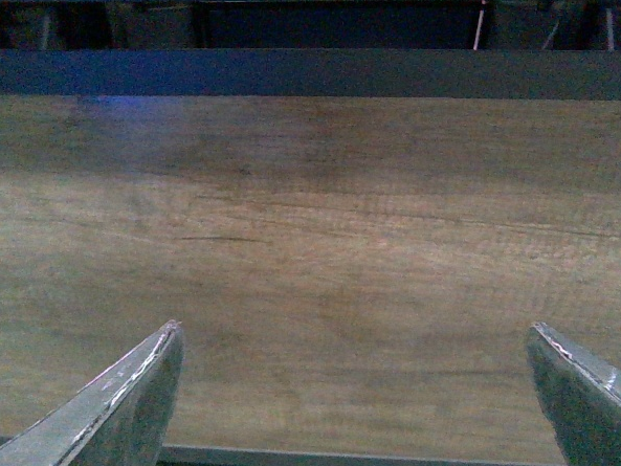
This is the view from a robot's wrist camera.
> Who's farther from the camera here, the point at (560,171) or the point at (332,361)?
point at (332,361)
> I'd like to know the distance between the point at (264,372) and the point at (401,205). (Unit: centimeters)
23.0
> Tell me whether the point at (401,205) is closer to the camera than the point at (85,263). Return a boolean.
true
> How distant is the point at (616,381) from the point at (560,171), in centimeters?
26.9
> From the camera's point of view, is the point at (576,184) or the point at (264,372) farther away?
point at (264,372)
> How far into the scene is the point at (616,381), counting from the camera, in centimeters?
7.5
